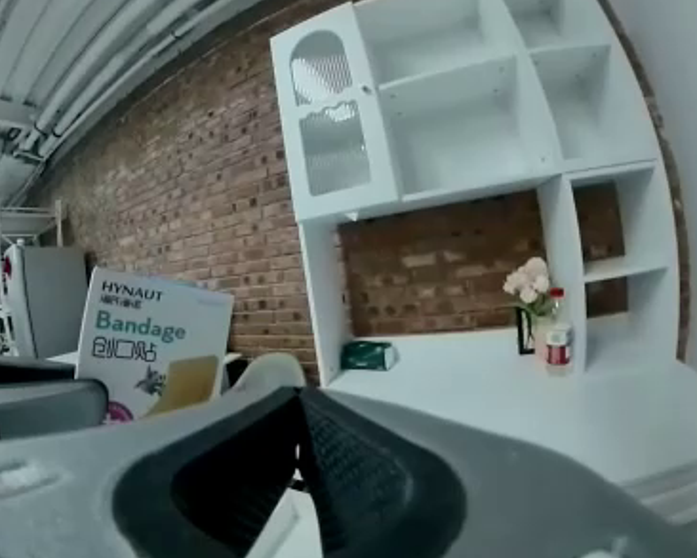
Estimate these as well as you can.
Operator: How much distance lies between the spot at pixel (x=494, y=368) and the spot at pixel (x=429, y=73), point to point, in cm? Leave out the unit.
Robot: 86.3
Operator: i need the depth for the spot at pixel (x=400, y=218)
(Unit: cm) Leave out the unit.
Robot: 105.5
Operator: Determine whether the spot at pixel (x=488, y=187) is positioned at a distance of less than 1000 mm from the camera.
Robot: Yes
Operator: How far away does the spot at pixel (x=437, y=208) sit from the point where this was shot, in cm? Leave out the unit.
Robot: 101.2
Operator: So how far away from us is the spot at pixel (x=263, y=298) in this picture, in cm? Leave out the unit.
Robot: 129.1
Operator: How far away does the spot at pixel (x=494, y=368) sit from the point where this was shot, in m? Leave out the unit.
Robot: 0.839
